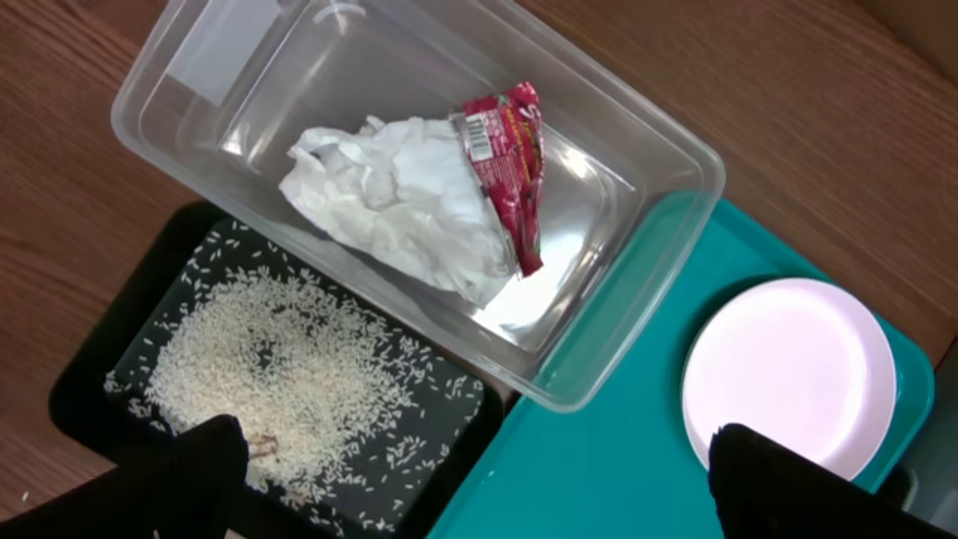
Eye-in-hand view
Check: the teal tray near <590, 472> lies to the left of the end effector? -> Nope.
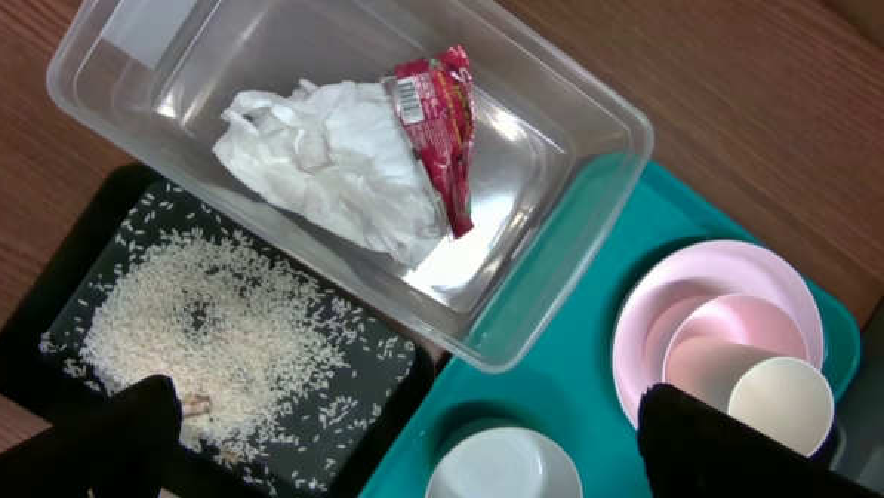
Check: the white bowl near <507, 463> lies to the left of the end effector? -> Nope.
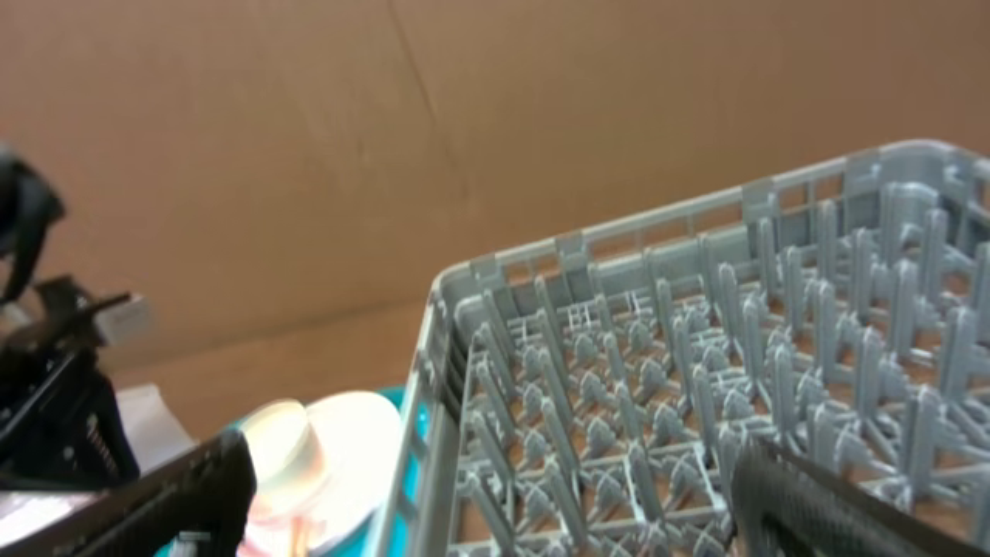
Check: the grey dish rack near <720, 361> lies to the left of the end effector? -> Nope.
